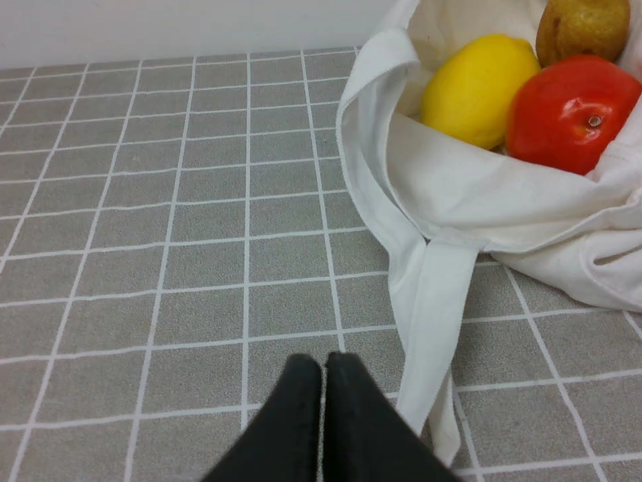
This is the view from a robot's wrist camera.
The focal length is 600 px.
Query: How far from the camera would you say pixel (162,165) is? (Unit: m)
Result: About 0.411 metres.
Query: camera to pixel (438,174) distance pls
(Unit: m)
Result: About 0.345 metres.
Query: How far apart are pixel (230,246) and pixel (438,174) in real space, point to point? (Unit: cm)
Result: About 12.6 centimetres.
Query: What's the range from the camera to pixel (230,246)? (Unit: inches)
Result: About 13.7 inches.
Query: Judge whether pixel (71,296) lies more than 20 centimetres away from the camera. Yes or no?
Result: Yes.
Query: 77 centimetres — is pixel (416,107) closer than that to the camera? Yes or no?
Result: Yes.
